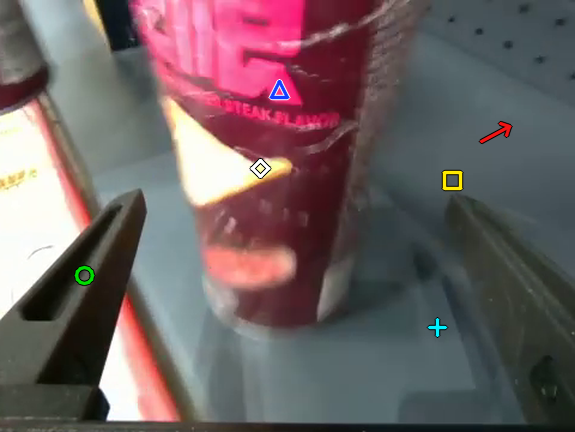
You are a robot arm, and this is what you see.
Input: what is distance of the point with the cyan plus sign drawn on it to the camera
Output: 17.9 centimeters
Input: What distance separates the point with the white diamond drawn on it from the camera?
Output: 10.0 centimeters
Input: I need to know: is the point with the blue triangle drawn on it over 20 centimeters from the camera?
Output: no
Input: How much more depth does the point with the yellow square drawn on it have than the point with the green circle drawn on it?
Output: 15.6 centimeters
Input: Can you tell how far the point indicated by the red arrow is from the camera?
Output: 27.7 centimeters
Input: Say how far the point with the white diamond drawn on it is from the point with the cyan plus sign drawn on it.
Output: 12.5 centimeters
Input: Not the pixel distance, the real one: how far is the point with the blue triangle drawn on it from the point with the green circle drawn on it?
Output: 5.8 centimeters
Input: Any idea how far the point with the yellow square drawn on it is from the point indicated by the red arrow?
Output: 7.8 centimeters
